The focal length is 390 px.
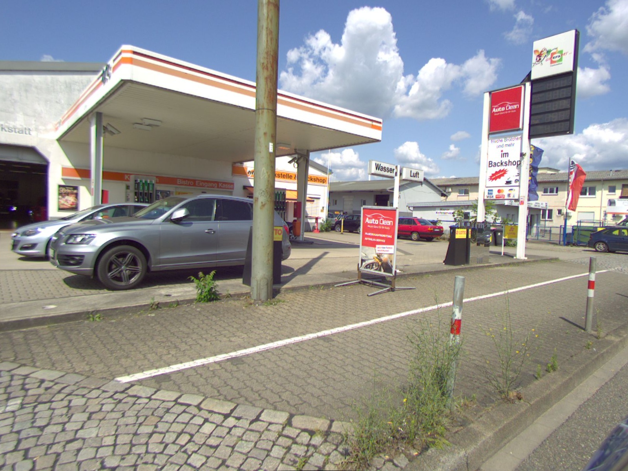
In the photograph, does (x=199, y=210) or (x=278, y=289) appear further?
(x=199, y=210)

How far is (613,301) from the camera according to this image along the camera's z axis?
6.92m

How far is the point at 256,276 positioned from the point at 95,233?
2620 millimetres

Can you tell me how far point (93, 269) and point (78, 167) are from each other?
1540 centimetres

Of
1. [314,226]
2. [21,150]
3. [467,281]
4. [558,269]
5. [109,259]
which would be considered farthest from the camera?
[314,226]

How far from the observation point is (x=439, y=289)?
24.5 ft

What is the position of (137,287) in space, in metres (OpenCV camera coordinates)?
(-2.99, 0.84, 6.64)

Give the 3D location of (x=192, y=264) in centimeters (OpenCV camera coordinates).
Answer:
(-223, 51, 720)

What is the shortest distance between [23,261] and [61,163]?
11189 mm

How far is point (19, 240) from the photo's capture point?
30.9 feet

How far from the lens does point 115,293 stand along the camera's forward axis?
5.64m

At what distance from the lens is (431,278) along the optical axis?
860cm

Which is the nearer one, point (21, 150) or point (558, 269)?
point (558, 269)

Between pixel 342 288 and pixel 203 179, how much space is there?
17.8 metres

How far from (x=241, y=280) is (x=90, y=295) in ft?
7.89

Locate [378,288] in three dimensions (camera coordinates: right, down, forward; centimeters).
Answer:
(121, 95, 725)

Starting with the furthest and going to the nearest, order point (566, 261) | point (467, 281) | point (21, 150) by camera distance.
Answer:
point (21, 150) > point (566, 261) > point (467, 281)

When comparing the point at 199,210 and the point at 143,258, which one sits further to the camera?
the point at 199,210

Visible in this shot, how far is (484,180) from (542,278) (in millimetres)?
5952

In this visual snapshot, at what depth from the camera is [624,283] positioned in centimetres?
898

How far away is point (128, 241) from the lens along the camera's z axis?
6.90m

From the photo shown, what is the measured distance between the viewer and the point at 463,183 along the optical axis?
64.0 m

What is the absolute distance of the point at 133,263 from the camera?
7.00m
